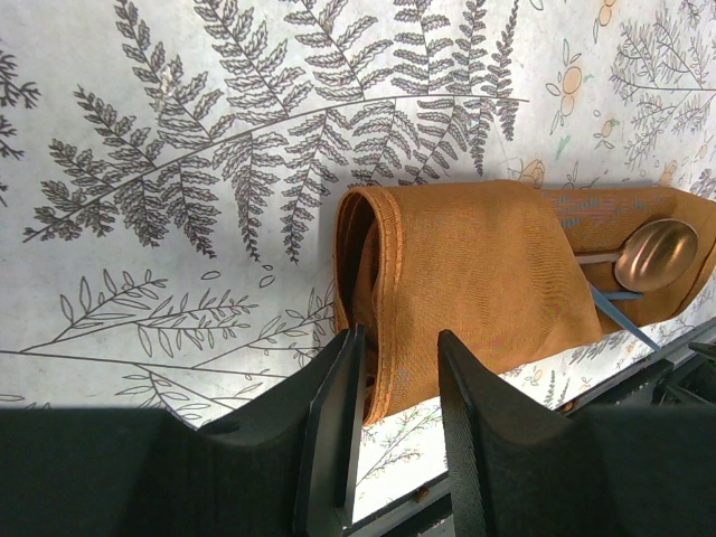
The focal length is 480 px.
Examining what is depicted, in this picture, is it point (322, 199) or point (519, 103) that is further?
point (519, 103)

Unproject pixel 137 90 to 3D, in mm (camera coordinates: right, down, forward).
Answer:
(-48, -39, 110)

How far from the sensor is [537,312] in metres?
0.201

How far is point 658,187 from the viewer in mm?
249

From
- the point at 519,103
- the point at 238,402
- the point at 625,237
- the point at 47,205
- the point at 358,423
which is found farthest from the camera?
the point at 625,237

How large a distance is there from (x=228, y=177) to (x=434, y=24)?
0.078 meters

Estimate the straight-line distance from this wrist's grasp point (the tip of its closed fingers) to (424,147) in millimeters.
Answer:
63

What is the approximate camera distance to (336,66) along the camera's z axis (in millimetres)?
133

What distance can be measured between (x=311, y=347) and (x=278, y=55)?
0.090 meters

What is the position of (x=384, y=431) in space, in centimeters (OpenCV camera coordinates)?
(1.2, 7.0, 20.5)

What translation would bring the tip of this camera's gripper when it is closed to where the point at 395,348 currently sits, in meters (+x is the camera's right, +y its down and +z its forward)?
(0.000, 0.005, 0.004)

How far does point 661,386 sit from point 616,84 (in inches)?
13.07

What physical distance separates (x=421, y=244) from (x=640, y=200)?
0.517ft

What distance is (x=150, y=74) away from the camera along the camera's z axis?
0.361ft

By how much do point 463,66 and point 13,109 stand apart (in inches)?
4.83

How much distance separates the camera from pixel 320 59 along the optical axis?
5.12 inches

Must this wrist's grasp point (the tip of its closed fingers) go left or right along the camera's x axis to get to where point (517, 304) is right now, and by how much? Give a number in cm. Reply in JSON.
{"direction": "right", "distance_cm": 5.3}

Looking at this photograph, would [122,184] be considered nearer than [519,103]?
Yes

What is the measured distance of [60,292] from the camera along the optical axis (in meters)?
0.116

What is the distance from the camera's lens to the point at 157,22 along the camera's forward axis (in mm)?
107

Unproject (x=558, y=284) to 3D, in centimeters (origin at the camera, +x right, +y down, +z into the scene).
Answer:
(8.6, 0.7, 19.9)

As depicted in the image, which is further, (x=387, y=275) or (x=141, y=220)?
(x=387, y=275)

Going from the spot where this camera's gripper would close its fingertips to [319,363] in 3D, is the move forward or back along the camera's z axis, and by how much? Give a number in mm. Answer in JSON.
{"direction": "back", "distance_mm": 36}

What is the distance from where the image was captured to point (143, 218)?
0.120 metres

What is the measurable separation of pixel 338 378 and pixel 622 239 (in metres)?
0.206

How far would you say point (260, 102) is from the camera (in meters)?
0.125

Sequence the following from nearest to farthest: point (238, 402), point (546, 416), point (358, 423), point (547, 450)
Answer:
point (547, 450) → point (546, 416) → point (358, 423) → point (238, 402)
